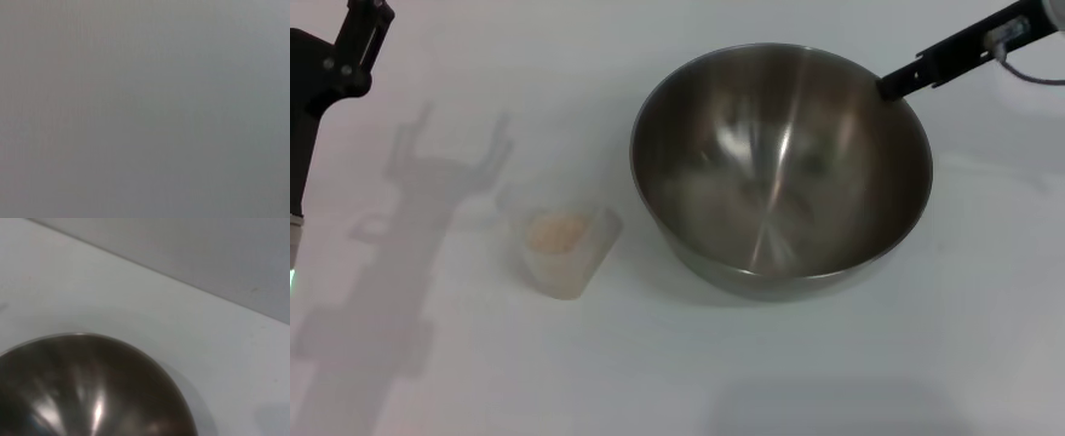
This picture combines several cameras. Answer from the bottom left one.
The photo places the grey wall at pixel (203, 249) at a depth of 375 mm.
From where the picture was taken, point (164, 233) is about 384 mm away.
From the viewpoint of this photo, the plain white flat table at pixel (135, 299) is 402 mm away.
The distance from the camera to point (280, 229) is 307 mm.
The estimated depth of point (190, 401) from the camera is 318 mm.
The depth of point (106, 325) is 371 mm.
